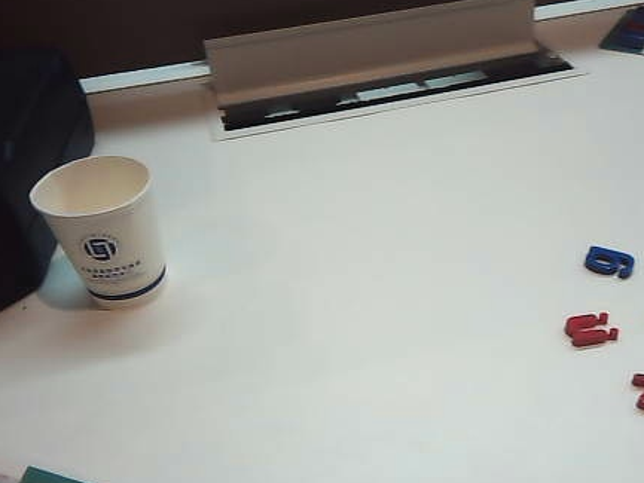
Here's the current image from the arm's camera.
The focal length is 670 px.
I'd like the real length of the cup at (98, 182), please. 10.3 cm.
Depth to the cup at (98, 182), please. 45.6 cm.
